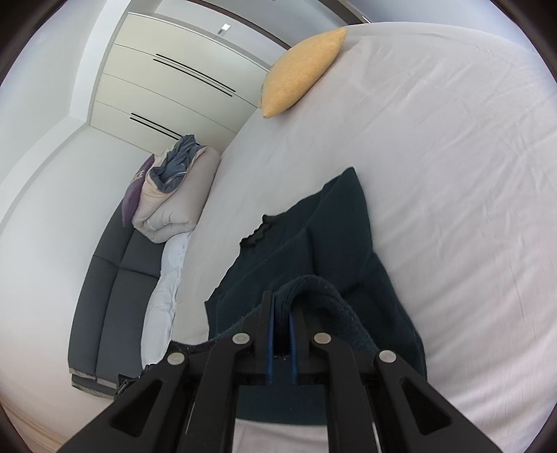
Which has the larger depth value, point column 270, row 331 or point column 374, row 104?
point column 374, row 104
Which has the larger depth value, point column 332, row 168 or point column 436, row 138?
point column 332, row 168
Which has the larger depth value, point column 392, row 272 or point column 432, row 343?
point column 392, row 272
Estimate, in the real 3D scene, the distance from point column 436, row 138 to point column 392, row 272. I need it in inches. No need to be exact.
6
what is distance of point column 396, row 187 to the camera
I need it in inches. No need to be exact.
8
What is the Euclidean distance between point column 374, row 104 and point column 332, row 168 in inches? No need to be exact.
6
